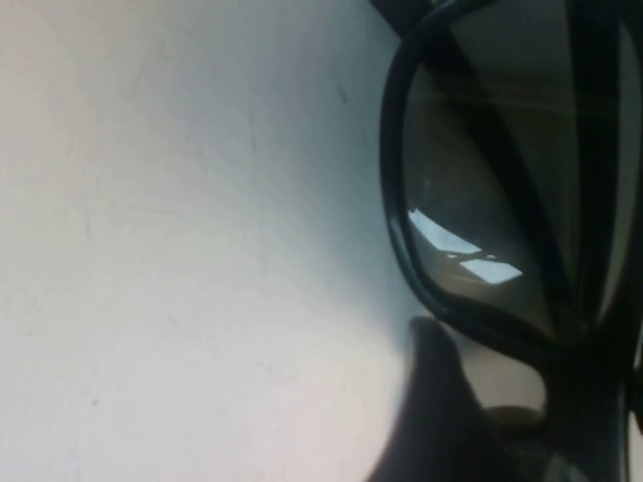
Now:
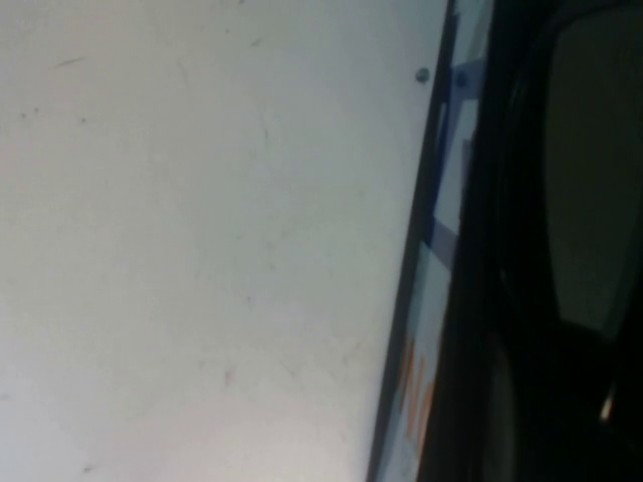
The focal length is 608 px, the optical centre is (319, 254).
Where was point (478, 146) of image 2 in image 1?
moved
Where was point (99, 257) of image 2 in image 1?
out of view
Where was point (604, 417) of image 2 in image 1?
on the gripper
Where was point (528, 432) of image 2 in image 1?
on the gripper
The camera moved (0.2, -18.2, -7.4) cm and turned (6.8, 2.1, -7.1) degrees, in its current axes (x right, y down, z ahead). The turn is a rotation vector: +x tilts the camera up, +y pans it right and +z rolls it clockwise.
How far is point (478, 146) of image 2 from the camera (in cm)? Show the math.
In image 1: it moved, so can't triangulate
Depth ~ 11.8 cm
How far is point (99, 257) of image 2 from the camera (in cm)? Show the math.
In image 1: out of view, so can't triangulate
Depth ~ 15.6 cm
